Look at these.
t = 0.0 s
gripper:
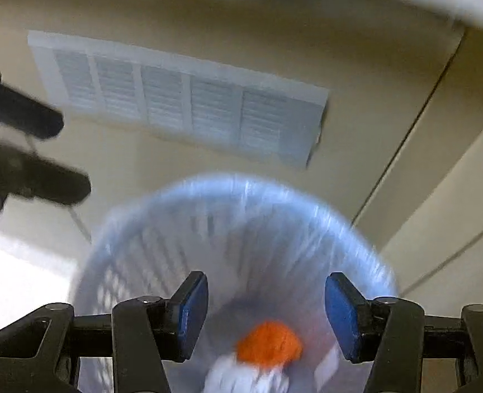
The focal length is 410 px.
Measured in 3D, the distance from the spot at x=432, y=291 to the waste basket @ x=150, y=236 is 216mm.
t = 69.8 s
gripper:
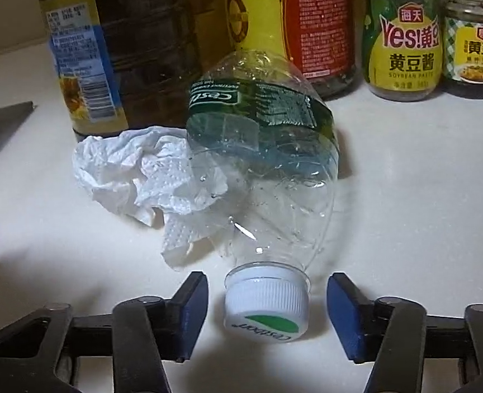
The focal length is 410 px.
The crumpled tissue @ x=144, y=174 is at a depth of 211mm.
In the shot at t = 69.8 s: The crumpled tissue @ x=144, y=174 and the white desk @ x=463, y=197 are 177mm apart.
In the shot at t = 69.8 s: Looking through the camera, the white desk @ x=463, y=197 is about 216mm away.
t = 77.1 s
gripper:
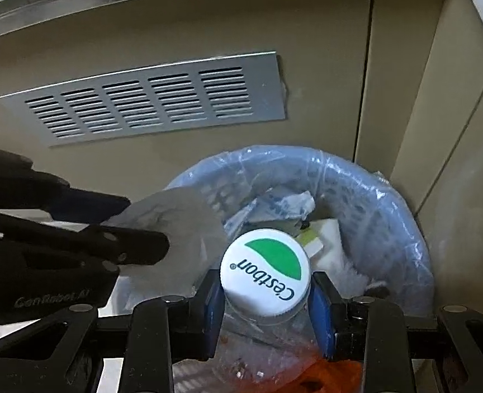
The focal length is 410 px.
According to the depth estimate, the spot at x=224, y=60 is 285mm from the camera.
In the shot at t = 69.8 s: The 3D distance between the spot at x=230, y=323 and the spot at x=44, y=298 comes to 109mm.
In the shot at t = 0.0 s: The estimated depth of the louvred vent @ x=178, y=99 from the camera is 290mm.
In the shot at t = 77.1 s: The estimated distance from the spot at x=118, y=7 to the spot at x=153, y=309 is 204mm.
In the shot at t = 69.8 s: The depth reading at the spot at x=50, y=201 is 270mm.
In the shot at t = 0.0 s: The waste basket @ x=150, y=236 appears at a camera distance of 333mm.
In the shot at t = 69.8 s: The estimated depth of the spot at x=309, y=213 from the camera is 214mm.
